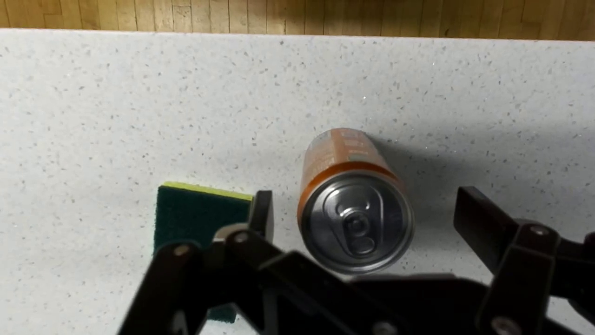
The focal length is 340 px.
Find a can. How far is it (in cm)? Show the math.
Location: (356, 224)
Edges: (297, 219), (402, 183)
Span in the image = sqrt((402 - 297)^2 + (219 - 183)^2) = 111 px
Actual span ≈ 5.3 cm
Depth = focal length * actual span / span in the image = 340 * 5.3 / 111 = 16.2 cm
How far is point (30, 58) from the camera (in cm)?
24.4
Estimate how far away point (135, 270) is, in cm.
28.7
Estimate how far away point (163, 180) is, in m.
0.264
